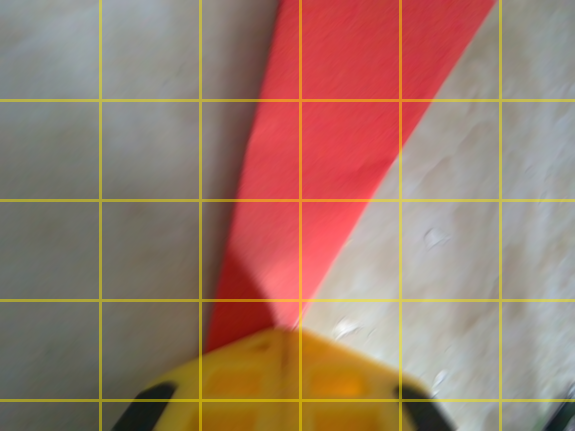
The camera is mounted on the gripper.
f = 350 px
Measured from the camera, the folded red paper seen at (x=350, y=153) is 0.087 meters away.
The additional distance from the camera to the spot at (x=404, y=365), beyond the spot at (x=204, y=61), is 0.070 meters.
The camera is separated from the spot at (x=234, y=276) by 0.079 meters.
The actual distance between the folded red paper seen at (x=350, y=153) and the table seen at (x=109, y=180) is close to 0.054 meters.
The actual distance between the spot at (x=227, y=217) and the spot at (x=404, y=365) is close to 0.104 meters.
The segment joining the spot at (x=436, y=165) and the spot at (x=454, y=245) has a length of 0.039 meters.
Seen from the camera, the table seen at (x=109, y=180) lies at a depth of 0.063 meters.
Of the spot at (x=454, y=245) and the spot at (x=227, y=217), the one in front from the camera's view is the spot at (x=227, y=217).
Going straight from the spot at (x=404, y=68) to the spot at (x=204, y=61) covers 0.049 meters.
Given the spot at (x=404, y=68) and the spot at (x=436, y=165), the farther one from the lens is the spot at (x=436, y=165).
